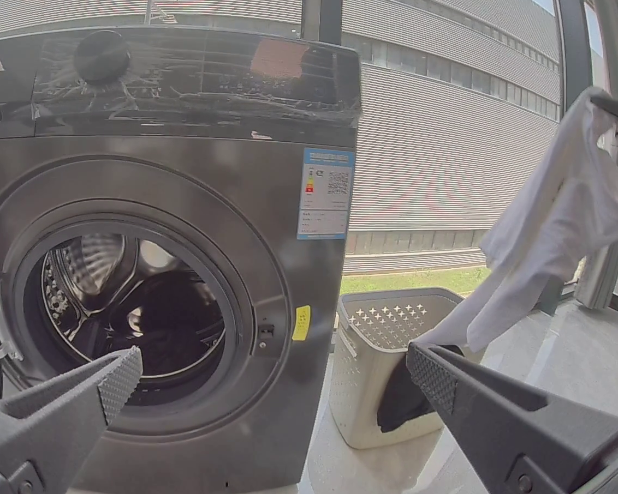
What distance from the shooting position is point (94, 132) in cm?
22.6

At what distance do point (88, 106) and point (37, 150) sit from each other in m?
0.080

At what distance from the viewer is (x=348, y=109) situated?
312 mm

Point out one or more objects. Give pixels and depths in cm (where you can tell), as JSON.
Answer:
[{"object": "white garment", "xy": [560, 225]}, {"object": "dark garment", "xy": [402, 398], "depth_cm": 56.2}, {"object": "washing machine", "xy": [161, 115], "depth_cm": 24.4}, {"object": "laundry basket", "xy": [374, 333]}]

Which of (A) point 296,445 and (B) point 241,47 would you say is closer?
(B) point 241,47

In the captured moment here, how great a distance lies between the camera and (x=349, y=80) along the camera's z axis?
0.308 meters

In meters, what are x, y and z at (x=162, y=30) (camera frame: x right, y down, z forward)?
(-0.149, -0.225, 0.220)

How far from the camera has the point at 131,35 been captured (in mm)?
208

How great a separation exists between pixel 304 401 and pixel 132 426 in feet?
0.920

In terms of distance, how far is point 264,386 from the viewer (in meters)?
0.422

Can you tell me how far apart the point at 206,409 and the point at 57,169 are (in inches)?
15.53

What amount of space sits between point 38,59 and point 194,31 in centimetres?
17.5

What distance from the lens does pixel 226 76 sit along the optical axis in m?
0.259

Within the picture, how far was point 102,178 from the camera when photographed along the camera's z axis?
250 millimetres

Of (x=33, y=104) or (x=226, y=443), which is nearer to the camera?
(x=33, y=104)

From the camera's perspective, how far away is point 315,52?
0.290 meters

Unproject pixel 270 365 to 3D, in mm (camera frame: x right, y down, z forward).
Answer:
(-54, 178, 411)

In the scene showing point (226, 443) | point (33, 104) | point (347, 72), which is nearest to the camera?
point (33, 104)
